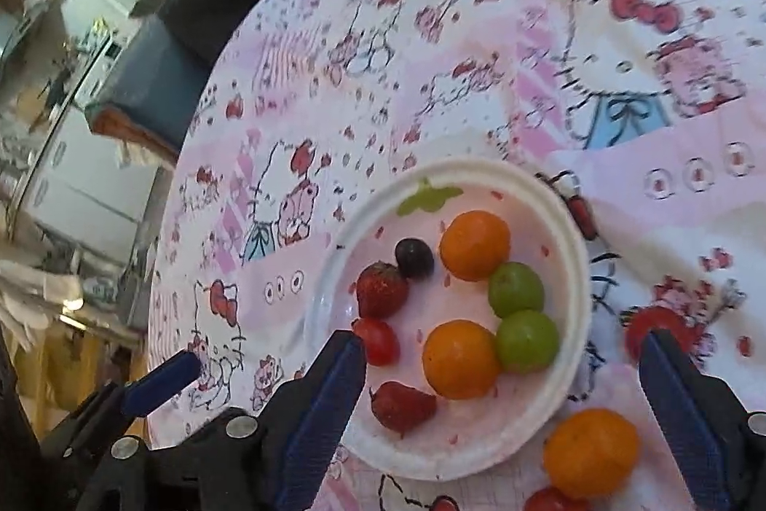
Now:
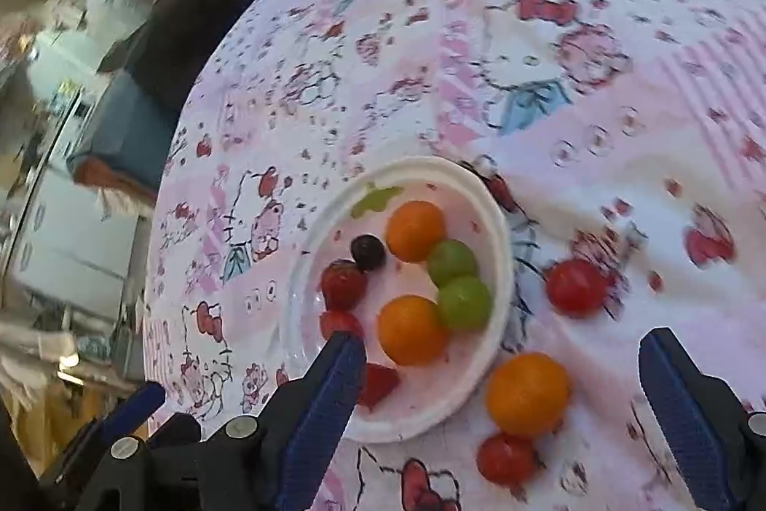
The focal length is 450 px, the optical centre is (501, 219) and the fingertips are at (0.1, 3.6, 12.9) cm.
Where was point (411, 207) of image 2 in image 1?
[472, 217]
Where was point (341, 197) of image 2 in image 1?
[388, 191]
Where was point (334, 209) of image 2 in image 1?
[378, 202]
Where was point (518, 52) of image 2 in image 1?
[610, 54]
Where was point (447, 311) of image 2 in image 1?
[507, 346]
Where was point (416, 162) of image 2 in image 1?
[479, 163]
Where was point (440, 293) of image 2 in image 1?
[501, 324]
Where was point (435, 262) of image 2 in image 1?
[496, 285]
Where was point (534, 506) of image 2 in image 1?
out of view
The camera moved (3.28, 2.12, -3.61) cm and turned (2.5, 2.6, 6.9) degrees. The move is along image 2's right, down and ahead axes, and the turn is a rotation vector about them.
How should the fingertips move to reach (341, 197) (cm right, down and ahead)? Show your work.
In image 1: (388, 191)
Lens distortion: small
Without the rotation = (388, 191) rotated by (-2.5, -2.6, -6.9) degrees = (365, 226)
Shift in y = 226 - 197 = 29 px
Pixels from centre = 226 - 219 = 7 px
Depth = (focal length × move down - pixels from centre × move ahead) / shift = (450 × 2.12 - 7 × (-3.61)) / 29 = (954 - (-25.27)) / 29 = 979.27 / 29 = 33.8 cm
Right of the camera ≈ -12.6 cm
Down from the camera ≈ -1.7 cm
From the fingertips = (right, down, depth) - fingertips = (-12.6, -1.7, 33.8) - (0.1, 3.6, 12.9) = (-12.7, -5.3, 20.9) cm
Between the fingers? no
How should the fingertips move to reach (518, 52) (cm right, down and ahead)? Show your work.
In image 1: (610, 54)
Lens distortion: too large to triangulate
Depth ≈ 31.5 cm
Right of the camera ≈ 1.2 cm
Down from the camera ≈ -12.3 cm
From the fingertips = (right, down, depth) - fingertips = (1.2, -12.3, 31.5) - (0.1, 3.6, 12.9) = (1.1, -15.9, 18.6) cm
Between the fingers? no
